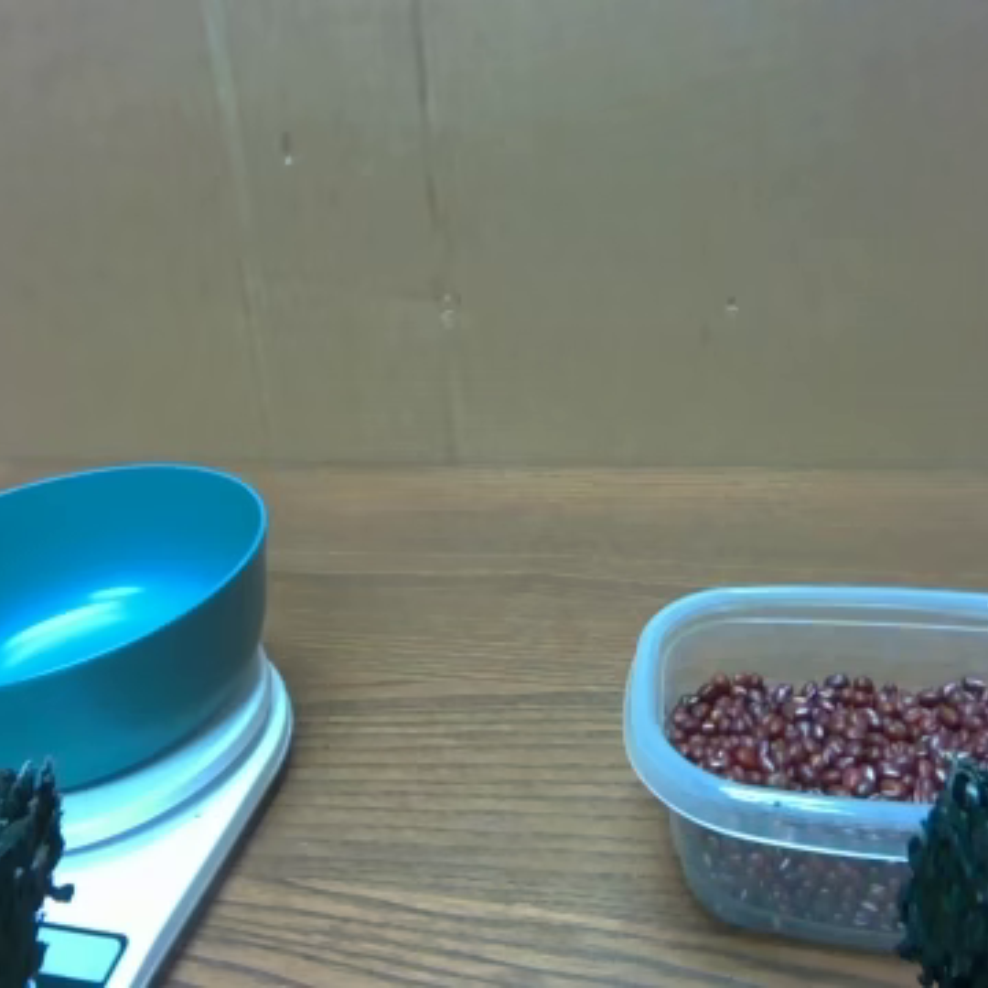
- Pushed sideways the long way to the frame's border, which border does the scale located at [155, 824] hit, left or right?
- Right
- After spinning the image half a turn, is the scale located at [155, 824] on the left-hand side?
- No
